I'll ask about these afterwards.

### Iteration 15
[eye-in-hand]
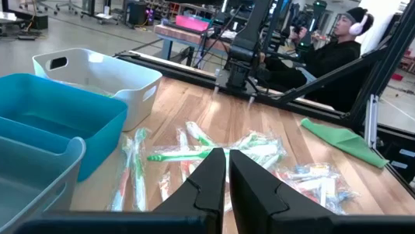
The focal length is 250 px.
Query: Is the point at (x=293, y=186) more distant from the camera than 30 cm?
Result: yes

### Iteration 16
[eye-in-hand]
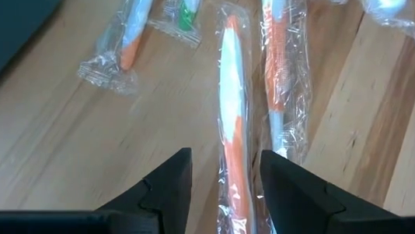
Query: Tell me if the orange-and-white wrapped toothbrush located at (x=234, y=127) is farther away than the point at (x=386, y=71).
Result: no
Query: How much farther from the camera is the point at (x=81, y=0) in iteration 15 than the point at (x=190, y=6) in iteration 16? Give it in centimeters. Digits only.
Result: 492.3
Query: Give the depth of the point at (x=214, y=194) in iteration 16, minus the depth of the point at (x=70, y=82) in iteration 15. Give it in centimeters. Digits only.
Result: -39.7

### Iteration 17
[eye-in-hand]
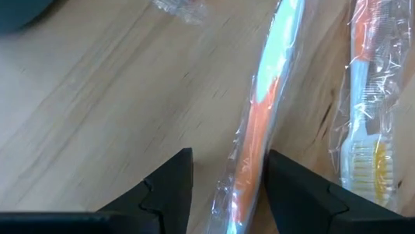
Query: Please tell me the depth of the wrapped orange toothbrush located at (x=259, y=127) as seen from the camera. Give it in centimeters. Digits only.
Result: 11.4
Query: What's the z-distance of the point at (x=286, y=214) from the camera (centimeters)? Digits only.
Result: 7.9
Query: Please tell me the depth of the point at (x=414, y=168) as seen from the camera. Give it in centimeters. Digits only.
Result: 11.6

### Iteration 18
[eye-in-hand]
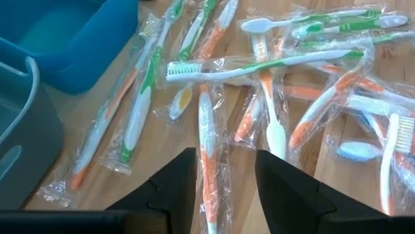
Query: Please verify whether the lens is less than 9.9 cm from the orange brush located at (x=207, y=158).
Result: no
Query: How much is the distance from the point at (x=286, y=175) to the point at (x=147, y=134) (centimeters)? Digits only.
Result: 16.7
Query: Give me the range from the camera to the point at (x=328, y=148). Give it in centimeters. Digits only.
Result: 23.8
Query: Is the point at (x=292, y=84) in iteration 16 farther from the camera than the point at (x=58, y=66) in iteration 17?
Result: yes

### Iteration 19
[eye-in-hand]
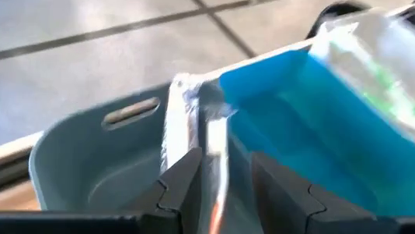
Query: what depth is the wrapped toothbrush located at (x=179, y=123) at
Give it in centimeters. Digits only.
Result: 19.1
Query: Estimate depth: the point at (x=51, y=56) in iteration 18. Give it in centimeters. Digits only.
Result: 18.0
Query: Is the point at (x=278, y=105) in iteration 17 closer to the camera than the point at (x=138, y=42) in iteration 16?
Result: yes
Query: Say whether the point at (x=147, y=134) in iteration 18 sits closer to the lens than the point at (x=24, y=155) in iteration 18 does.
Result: no
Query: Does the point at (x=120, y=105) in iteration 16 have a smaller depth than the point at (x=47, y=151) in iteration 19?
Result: yes
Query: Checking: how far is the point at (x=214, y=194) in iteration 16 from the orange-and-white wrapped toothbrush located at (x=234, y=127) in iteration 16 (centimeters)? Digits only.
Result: 3.5
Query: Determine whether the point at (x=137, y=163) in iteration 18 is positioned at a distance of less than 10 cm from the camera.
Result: no
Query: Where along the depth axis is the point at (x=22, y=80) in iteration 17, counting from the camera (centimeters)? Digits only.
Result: 11.8
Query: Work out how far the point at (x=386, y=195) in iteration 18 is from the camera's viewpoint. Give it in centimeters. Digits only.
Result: 20.1
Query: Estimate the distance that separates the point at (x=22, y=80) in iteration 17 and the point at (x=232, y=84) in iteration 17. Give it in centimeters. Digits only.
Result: 10.1
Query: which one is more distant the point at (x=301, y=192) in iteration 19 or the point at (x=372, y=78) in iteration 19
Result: point at (x=372, y=78) in iteration 19
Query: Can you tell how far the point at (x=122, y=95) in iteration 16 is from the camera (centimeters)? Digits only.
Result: 13.5
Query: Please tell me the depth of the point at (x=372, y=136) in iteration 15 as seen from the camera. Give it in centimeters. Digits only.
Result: 67.5
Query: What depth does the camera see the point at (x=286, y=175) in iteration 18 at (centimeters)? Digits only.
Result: 7.8
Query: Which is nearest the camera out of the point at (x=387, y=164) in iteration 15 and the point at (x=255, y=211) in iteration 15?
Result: point at (x=255, y=211) in iteration 15
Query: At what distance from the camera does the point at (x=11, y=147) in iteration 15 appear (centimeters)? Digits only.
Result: 27.3
